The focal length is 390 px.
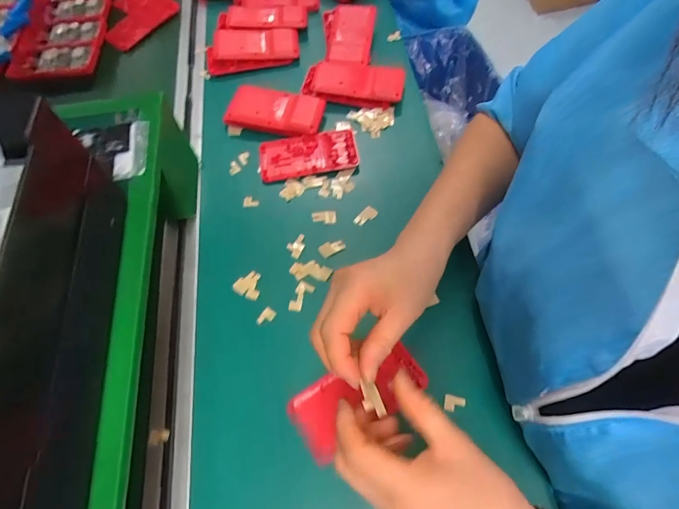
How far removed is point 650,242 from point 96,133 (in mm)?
452

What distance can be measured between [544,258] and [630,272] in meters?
0.054

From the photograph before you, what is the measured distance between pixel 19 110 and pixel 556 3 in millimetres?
1968

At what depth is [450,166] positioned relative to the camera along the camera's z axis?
369 millimetres

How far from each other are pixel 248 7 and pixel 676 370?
26.80 inches

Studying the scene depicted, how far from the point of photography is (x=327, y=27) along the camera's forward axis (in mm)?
590

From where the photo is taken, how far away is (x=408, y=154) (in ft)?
2.720

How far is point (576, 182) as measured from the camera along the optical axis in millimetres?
251

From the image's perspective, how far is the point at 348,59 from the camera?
548mm

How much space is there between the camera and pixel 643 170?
0.731ft

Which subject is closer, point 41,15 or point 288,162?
point 288,162

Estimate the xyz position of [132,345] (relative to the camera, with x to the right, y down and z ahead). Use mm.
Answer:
(-188, 83, 359)

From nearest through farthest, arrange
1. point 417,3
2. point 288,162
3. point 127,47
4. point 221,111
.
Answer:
point 288,162 < point 221,111 < point 127,47 < point 417,3

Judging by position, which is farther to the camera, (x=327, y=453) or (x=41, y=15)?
(x=41, y=15)

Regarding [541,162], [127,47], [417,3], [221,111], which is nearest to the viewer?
[541,162]

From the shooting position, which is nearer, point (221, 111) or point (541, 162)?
point (541, 162)

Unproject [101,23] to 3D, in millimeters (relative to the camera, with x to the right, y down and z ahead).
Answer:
(-371, -360, 613)

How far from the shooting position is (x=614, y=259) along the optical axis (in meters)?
0.228

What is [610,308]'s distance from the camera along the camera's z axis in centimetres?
22.4

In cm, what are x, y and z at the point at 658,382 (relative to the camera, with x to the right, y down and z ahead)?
(15.8, 6.3, 19.4)

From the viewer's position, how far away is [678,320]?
0.187m

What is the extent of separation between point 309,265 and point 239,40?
0.364 meters

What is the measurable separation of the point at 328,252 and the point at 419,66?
0.591 meters
